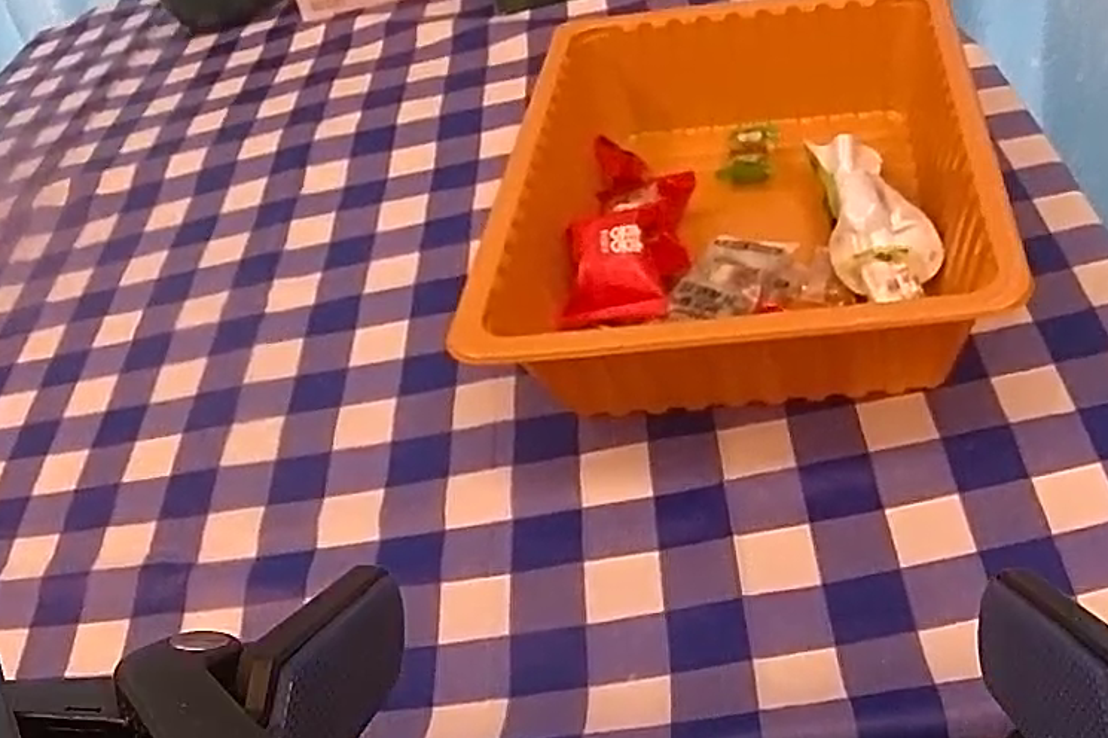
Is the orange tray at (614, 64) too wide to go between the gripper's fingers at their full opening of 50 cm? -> No
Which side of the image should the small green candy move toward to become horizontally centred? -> Left
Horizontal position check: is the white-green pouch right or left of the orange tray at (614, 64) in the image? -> Right
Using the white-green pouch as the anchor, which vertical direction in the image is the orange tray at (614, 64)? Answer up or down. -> Up
